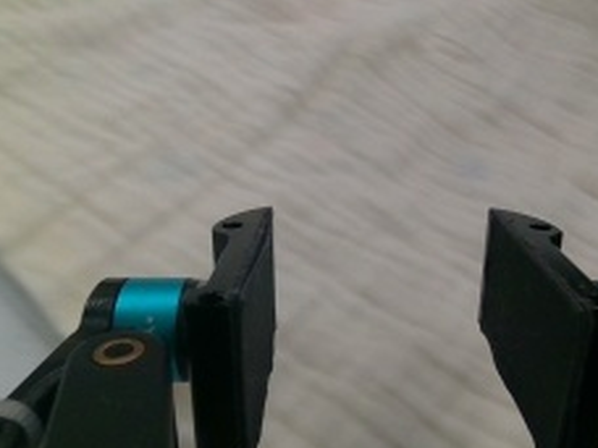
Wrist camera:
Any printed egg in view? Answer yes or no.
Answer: No.
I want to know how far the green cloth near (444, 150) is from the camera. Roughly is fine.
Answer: Green cloth not visible.
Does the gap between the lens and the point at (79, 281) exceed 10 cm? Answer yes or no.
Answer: Yes.
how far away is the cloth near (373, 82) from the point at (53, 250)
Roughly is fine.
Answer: About 13 cm.
